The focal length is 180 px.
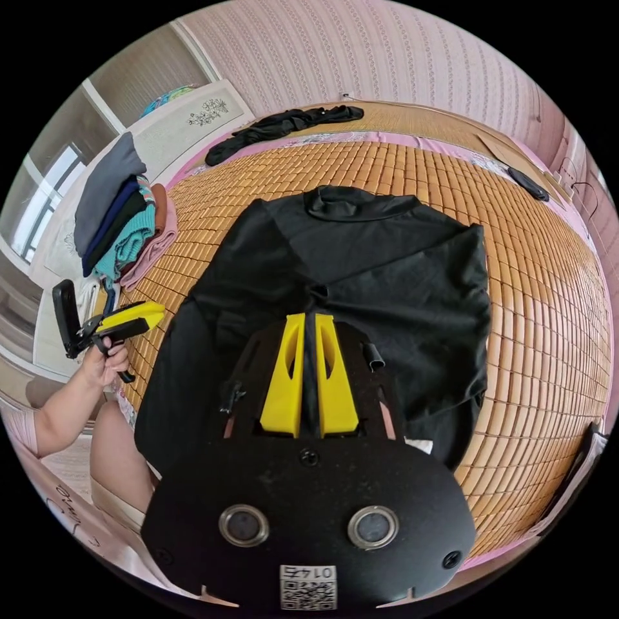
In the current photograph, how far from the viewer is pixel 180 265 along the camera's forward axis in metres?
0.364

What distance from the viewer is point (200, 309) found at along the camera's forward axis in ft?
0.917

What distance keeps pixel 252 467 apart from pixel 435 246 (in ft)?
1.004

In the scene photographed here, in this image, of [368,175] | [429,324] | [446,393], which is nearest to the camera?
[446,393]

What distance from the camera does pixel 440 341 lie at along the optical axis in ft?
0.593

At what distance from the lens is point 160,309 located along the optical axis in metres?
0.314

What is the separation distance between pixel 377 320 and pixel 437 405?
4.77 inches

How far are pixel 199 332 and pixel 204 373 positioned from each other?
69 millimetres

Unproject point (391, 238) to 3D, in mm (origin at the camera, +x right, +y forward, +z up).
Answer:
(123, 248, 117)

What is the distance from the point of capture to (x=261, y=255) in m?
0.294

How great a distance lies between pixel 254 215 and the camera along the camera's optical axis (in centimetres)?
32.0

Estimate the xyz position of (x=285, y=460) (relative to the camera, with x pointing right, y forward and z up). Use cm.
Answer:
(-0.8, 4.3, -4.2)

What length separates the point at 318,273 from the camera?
259 mm

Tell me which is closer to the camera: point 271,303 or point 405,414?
point 405,414

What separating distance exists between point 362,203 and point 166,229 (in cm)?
52.4

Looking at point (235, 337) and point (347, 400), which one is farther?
point (235, 337)

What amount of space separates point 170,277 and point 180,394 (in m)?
0.285

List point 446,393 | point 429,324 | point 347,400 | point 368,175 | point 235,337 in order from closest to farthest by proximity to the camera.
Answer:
1. point 347,400
2. point 446,393
3. point 429,324
4. point 235,337
5. point 368,175

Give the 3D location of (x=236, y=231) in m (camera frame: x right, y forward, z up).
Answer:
(-0.146, 0.316, 0.164)

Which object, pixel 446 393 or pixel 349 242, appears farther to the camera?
pixel 349 242

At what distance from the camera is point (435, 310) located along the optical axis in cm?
19.7

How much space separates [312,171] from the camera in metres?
0.369

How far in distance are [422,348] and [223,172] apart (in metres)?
0.843
